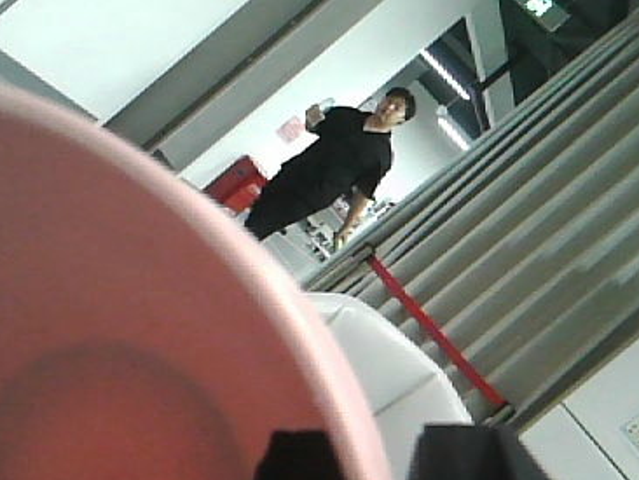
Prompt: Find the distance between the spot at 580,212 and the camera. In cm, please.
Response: Approx. 353.7 centimetres

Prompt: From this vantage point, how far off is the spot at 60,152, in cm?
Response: Approx. 11.9 centimetres

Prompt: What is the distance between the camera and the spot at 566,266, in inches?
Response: Approx. 137.2 inches

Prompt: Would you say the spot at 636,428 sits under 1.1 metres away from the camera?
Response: No

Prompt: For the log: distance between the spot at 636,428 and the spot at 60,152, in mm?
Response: Approx. 2818 millimetres

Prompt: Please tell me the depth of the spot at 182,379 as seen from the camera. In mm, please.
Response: Approx. 156 millimetres

